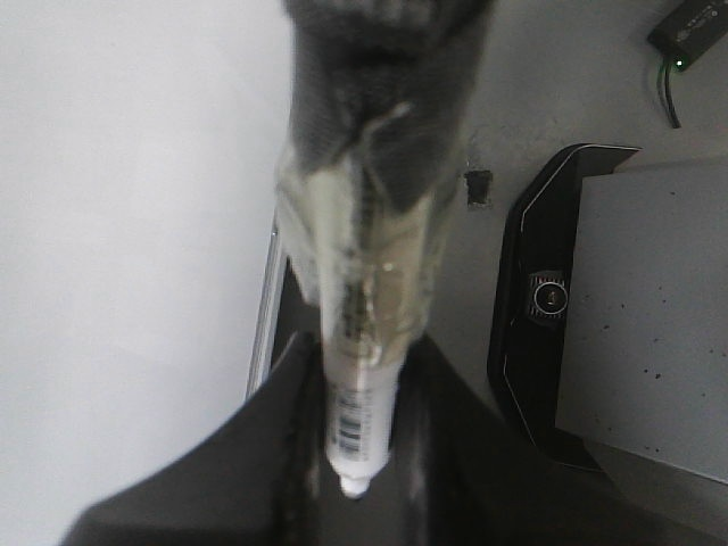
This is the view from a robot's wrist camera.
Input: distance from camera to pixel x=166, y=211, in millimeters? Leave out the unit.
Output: 341
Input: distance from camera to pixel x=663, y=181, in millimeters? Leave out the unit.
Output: 649
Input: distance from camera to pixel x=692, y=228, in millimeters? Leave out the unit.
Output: 589
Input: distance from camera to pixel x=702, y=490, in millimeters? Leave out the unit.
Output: 580
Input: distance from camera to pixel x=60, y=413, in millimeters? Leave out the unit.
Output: 304
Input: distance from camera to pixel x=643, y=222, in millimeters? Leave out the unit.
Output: 675
